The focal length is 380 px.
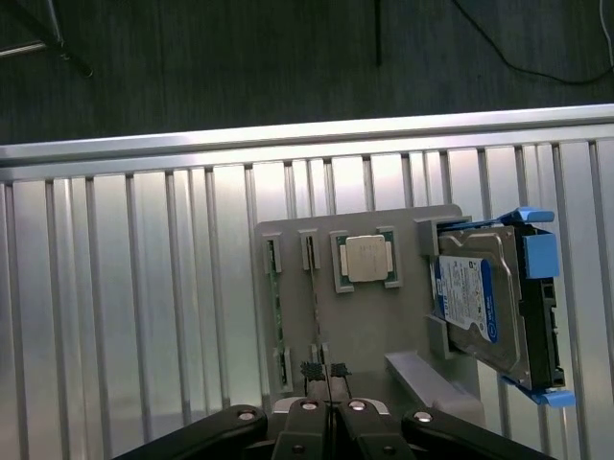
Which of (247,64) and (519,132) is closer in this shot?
(519,132)

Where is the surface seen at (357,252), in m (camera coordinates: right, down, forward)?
(0.048, 0.017, 0.359)

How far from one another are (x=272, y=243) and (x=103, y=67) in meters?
1.204

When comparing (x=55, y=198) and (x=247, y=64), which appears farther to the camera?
(x=247, y=64)

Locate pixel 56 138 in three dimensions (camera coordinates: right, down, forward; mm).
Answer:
(-803, -308, 1199)

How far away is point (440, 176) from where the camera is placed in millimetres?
387

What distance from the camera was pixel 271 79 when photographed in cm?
123.7

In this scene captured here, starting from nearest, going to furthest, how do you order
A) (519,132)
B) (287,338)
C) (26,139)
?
(287,338) < (519,132) < (26,139)

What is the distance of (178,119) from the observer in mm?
1213

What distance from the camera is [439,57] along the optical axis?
127.6 centimetres

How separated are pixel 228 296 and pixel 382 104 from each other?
1.062 meters

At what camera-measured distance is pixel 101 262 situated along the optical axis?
14.64 inches

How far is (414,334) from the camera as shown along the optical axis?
0.372 m

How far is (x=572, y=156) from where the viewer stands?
1.287ft

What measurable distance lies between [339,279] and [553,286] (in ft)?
0.587

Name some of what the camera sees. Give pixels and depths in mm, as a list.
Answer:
- silver processor chip [366,260]: 359 mm
- blue-labelled hard drive [480,298]: 274 mm

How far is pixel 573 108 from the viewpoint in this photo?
1.288 feet

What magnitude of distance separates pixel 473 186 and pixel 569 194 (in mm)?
104
